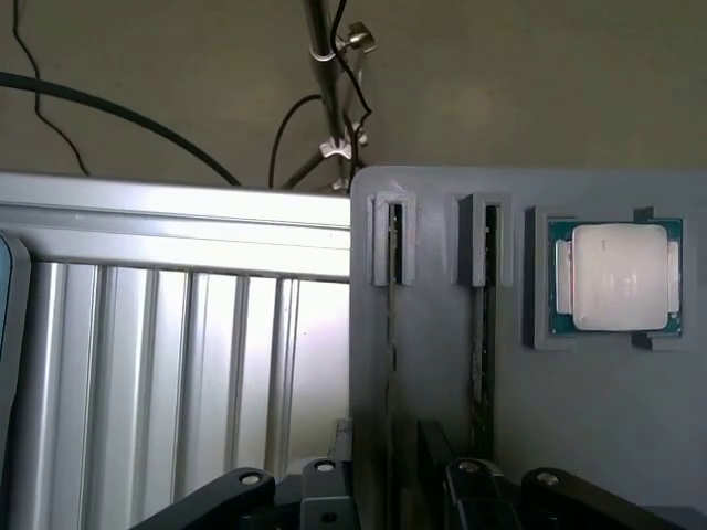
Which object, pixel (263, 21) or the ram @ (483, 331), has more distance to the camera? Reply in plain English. As for pixel (263, 21) and the ram @ (483, 331), the farther away is pixel (263, 21).
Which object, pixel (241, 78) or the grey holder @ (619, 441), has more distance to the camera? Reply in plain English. As for pixel (241, 78) and the grey holder @ (619, 441), the farther away is pixel (241, 78).
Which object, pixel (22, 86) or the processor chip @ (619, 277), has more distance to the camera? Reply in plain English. As for pixel (22, 86) and the processor chip @ (619, 277), the farther away is pixel (22, 86).
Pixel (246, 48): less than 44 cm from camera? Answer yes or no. No
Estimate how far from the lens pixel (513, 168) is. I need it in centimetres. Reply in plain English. From the viewpoint of this photo, pixel (513, 168) is 18.2 cm away.
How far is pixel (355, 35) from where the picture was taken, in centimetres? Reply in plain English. From where the picture was taken, pixel (355, 35) is about 37.1 cm away.
